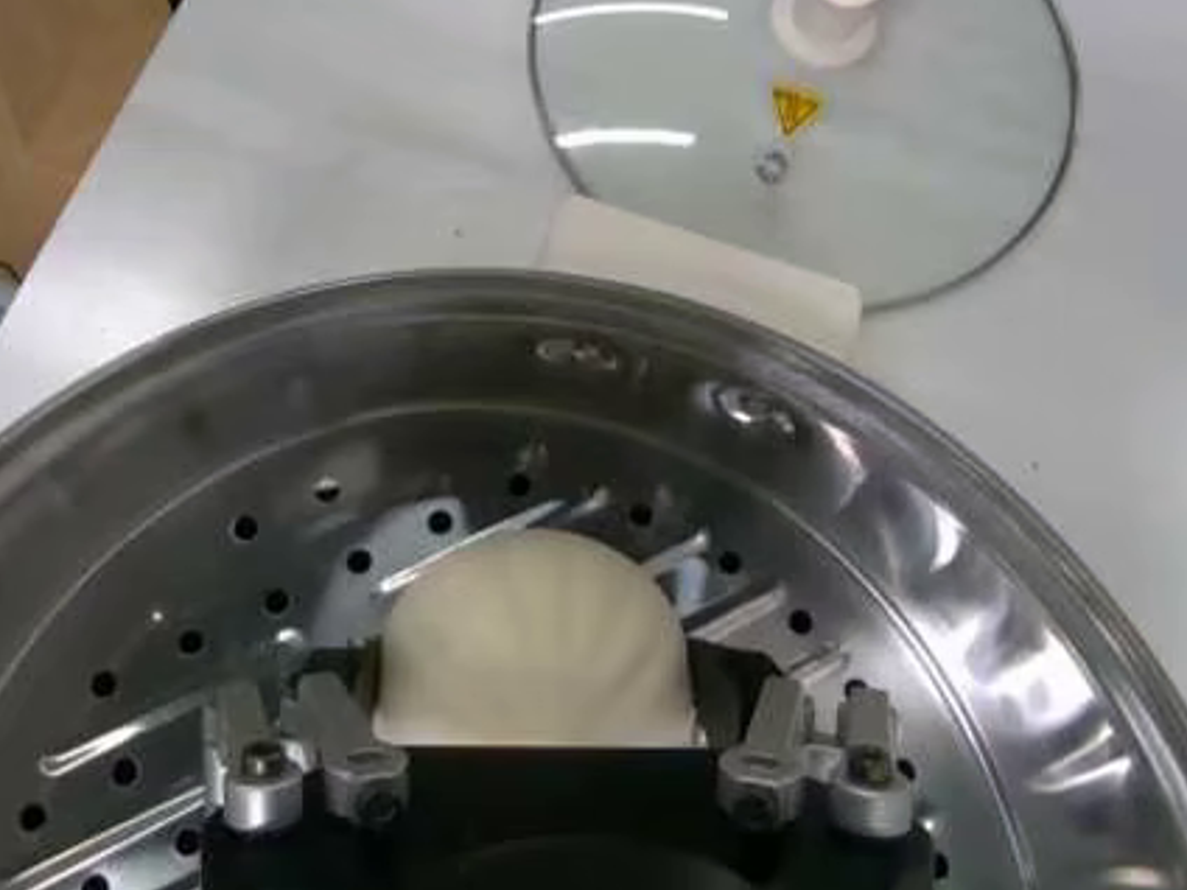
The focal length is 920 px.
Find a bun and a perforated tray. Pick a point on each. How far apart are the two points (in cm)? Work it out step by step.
Bun: pixel (533, 647), depth ≈ 23.3 cm
Perforated tray: pixel (146, 737), depth ≈ 23.9 cm
Gap in the image plane ≈ 10.4 cm
Depth gap = 23.9 - 23.3 = 0.6 cm
Straight-line distance = √(gap in the image plane² + depth gap²) = √(10.4² + 0.6²) = 10.4 cm
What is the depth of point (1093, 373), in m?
0.434
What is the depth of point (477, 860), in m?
0.135
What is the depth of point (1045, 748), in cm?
20.5
